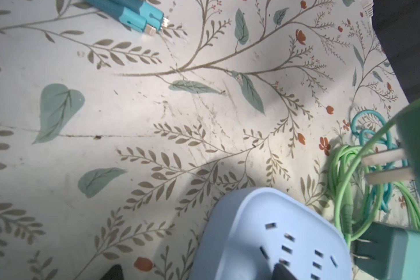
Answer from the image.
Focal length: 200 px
Left of the end effector or right of it, where's the blue socket seen at (264, 262)?
Answer: right
How far ahead of your fingertips is the blue socket seen at (264, 262), counting only the way the gripper faces?
Answer: about 0.006 metres
wrist camera vertical offset from the gripper axis to the blue socket seen at (264, 262)
Answer: up by 0.002 metres
